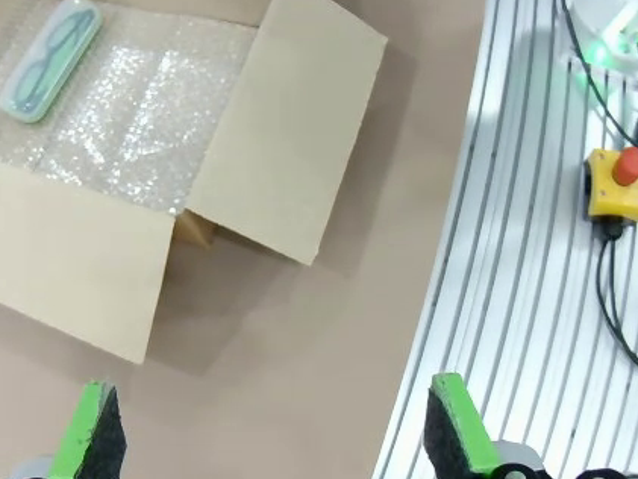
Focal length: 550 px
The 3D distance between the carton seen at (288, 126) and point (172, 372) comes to 25 centimeters.
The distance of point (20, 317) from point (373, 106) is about 42 centimeters.
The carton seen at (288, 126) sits 45 centimeters from the camera.
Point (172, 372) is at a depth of 48 centimeters.
